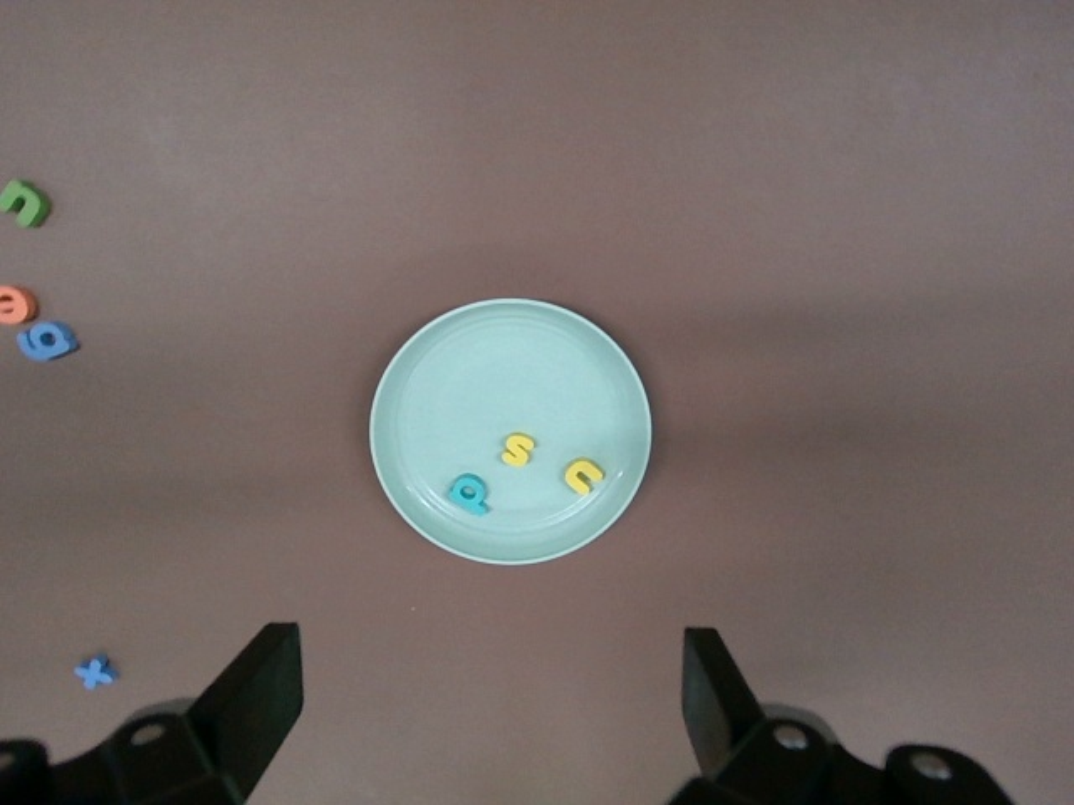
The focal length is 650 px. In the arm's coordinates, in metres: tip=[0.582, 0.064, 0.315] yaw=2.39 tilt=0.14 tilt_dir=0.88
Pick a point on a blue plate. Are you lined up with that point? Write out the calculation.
Blue plate: pixel (500, 368)
Spot straight below the gripper: (517, 376)
Offset right in the picture ≈ -0.012 m
Offset up in the picture ≈ 0.007 m
Picture right, in the arm's axes = (cos(yaw), sin(yaw)) = (cos(2.39), sin(2.39)) = (-0.731, 0.683)
Picture up, in the arm's axes = (-sin(yaw), cos(yaw)) = (-0.683, -0.731)
Move = offset right * picture right + offset up * picture up = -0.012 * (-0.731, 0.683) + 0.007 * (-0.683, -0.731) = (0.004, -0.013) m
New position = tip + move = (0.582, 0.064) + (0.004, -0.013) = (0.586, 0.051) m
Distance to move = sqrt(0.004^2 + (-0.013)^2) = 0.014 m
Lined up (within 0.02 m)? 0.014 < 0.02, so yes
